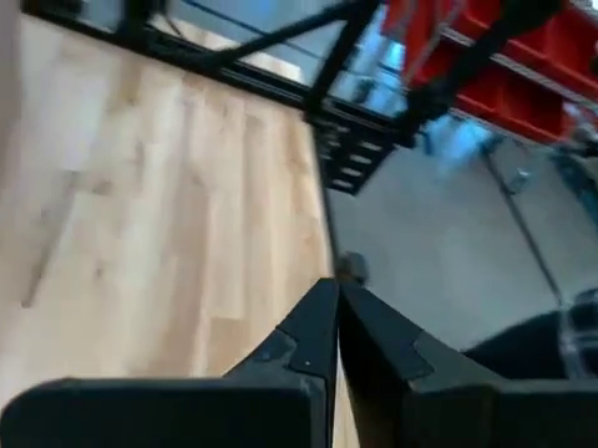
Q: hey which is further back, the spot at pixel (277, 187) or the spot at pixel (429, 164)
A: The spot at pixel (429, 164)
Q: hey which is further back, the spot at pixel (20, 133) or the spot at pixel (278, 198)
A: The spot at pixel (278, 198)
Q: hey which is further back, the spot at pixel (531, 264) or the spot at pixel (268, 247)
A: The spot at pixel (531, 264)
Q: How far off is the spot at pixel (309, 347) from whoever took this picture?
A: About 6.7 cm
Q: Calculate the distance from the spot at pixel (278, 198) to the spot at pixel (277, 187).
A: About 2.4 cm
